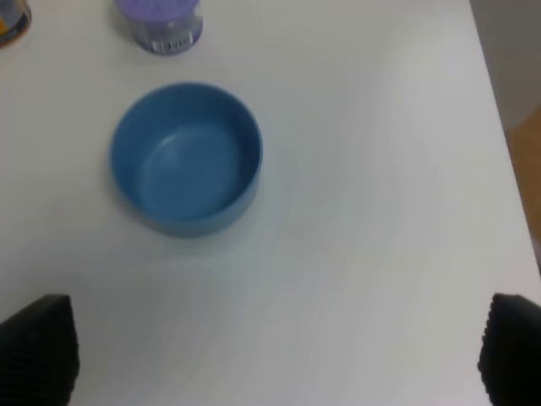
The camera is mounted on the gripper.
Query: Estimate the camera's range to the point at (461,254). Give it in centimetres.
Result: Around 40.9 cm.
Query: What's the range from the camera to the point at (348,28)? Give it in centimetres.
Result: Around 48.7 cm.
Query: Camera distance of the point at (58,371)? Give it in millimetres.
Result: Around 104 mm.
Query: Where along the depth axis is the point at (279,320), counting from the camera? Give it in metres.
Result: Around 0.391 m.
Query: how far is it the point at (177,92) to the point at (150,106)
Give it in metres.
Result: Around 0.024 m.
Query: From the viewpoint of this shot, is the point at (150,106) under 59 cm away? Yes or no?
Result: Yes.
